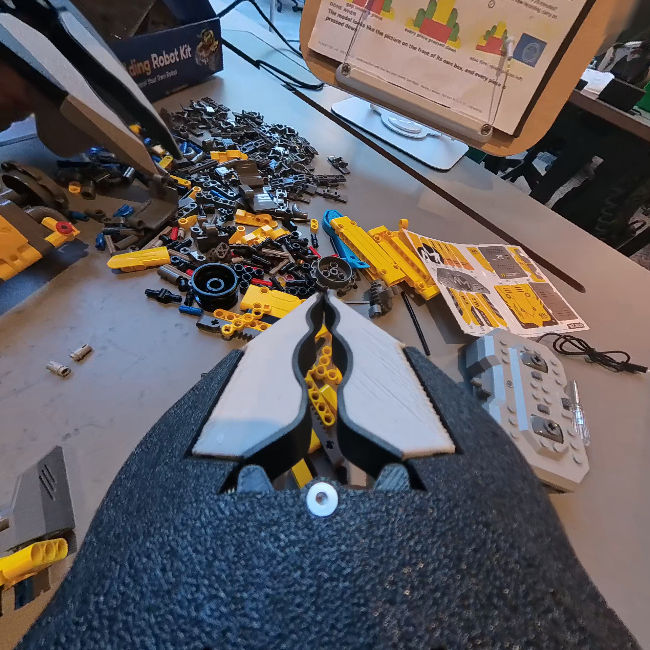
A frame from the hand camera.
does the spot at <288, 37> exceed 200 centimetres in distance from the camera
Yes.
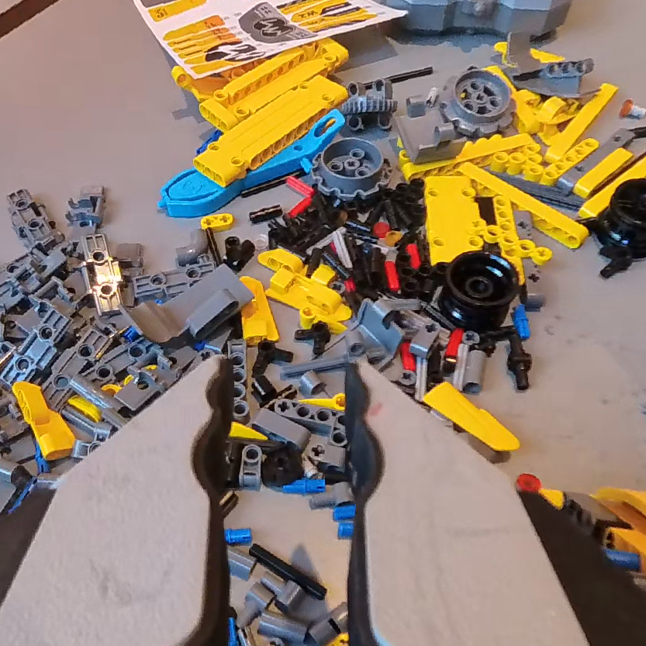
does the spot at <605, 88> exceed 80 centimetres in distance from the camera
No.
